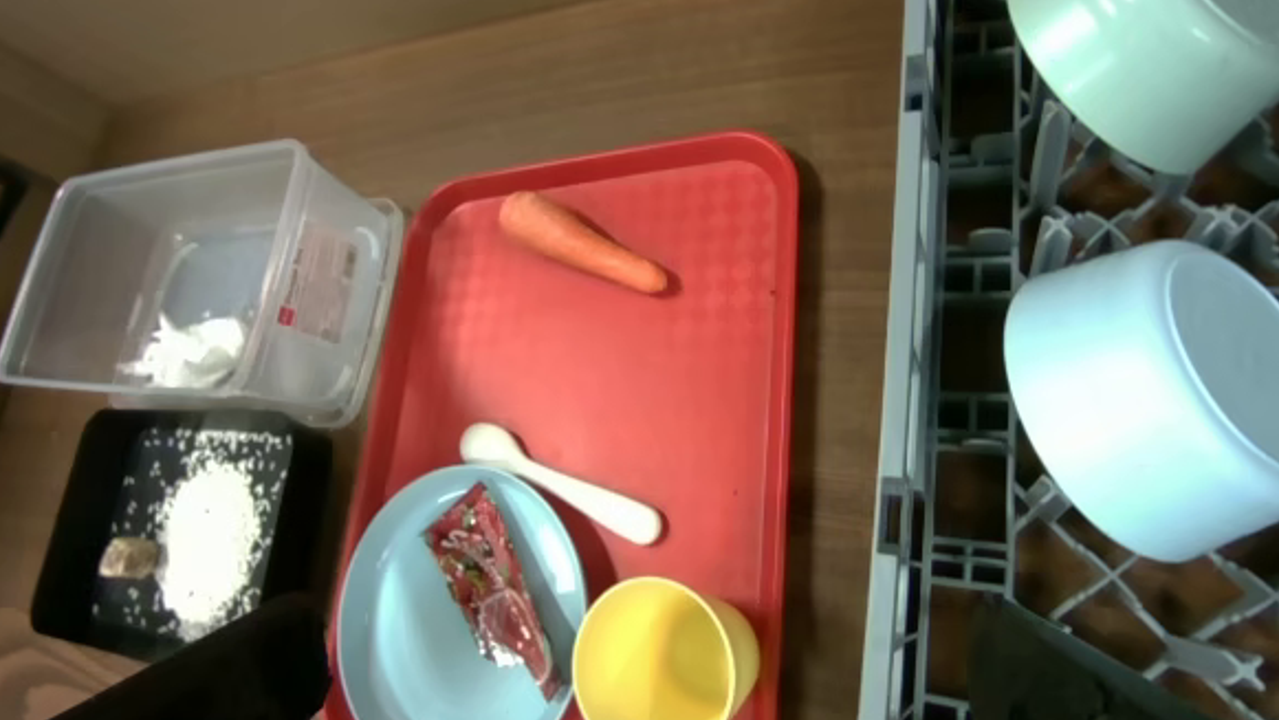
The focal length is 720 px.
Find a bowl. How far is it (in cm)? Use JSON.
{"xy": [452, 710], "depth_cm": 43.0}
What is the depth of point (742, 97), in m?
0.469
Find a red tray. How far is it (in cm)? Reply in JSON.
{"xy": [637, 382], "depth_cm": 44.1}
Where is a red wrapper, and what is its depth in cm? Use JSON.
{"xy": [469, 544], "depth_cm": 44.6}
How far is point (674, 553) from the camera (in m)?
0.402
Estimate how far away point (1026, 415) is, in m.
0.247
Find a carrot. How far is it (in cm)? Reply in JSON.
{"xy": [540, 223], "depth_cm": 46.5}
